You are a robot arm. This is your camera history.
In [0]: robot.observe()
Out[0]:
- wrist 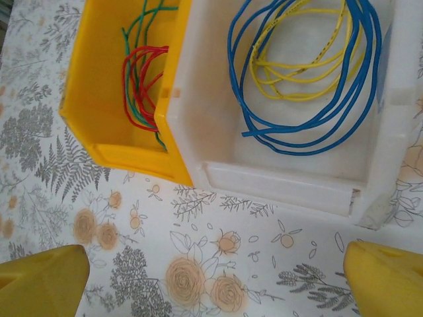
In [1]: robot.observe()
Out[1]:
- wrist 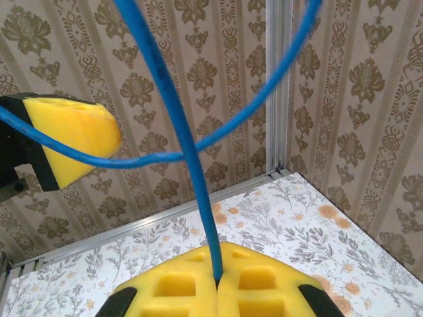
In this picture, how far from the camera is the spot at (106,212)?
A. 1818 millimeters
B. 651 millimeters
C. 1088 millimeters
B
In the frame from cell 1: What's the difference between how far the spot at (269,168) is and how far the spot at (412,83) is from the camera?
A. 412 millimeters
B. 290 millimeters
A
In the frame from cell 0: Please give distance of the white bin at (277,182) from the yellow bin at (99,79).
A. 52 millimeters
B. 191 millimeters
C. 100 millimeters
B
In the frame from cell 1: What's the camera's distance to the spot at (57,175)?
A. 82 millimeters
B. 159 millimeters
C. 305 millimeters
B
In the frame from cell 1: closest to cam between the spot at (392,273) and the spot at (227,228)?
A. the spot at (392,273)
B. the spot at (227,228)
A
